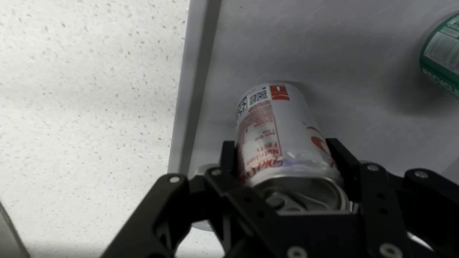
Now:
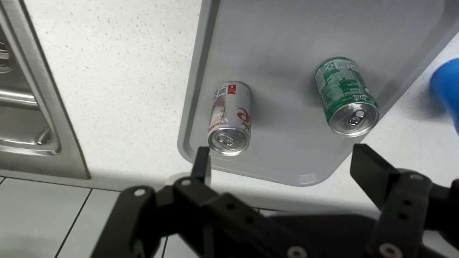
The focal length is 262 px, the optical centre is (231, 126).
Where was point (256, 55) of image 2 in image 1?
[312, 14]
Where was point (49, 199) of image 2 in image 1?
out of view
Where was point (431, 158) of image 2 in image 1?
out of view
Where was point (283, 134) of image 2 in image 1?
hidden
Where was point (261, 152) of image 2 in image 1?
hidden
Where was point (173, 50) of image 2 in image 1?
[149, 15]
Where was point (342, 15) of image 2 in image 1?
out of view
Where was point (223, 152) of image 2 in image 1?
hidden
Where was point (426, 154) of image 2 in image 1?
out of view
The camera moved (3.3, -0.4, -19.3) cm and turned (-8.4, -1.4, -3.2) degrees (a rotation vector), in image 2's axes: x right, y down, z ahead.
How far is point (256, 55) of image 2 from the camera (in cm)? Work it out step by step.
Match in image 1: (312, 14)
Lens distortion: small
Without the rotation = (312, 14) rotated by (8.4, 1.4, 3.2) degrees = (334, -31)
Disparity in y = -31 - 55 = -86 px
Pixels from centre = -31 - 126 = -157 px
Depth = (focal length * move down - pixels from centre * move ahead) / disparity = (262 * (-0.4) - (-157) * (-19.3)) / (-86) = (-104.8 - 3030.1) / (-86) = -3134.9 / (-86) = 36.5 cm
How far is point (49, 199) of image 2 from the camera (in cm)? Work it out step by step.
Match in image 1: out of view, so can't triangulate
Estimated depth: about 59.6 cm
